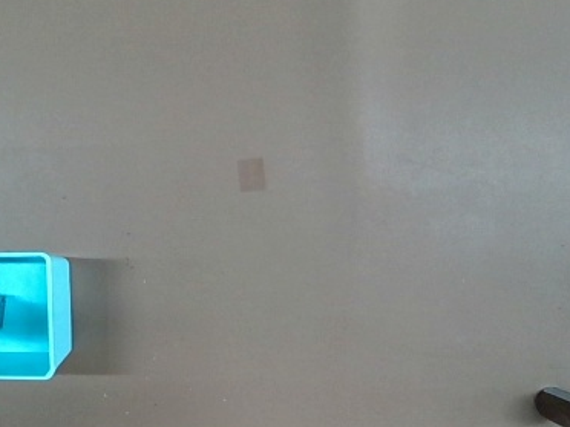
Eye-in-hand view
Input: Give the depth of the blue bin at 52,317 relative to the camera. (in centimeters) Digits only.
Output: 47.9
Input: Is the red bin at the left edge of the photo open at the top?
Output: The bin at the left edge is open at the top, but it's light blue, not red.
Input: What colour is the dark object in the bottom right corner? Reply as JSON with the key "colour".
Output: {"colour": "black"}
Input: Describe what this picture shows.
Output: A plain greyish-brown surface seen from above, with part of an open light blue bin at the left edge, a small faint reddish-brown rectangle near the middle and the end of a black object in the bottom right corner.
